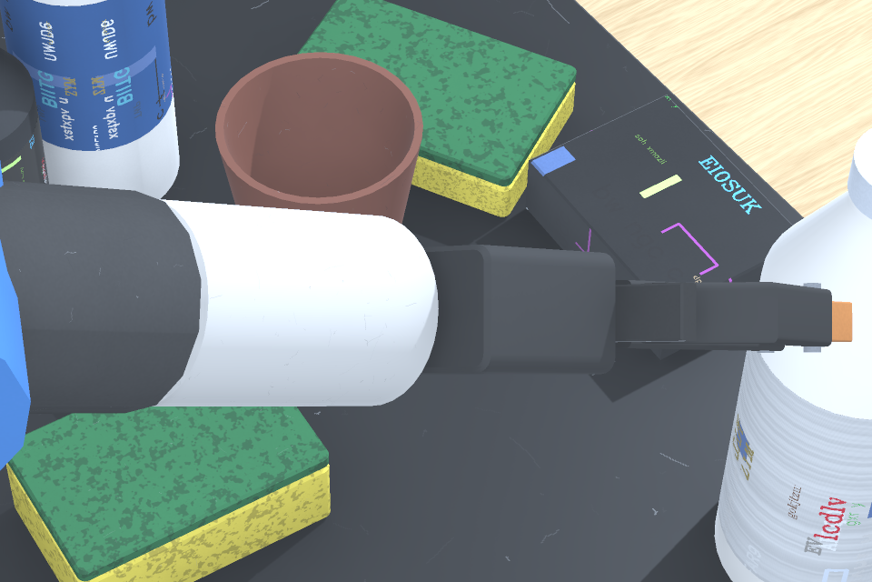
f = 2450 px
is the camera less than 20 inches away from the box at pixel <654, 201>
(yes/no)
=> No.
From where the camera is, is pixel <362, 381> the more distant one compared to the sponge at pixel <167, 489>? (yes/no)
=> No.
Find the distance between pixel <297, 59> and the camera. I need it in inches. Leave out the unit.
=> 35.6
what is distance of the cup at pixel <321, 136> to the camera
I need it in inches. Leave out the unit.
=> 36.6
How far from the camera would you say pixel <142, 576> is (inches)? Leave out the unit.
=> 32.6
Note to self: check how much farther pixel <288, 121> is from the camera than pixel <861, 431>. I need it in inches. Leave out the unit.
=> 6.5
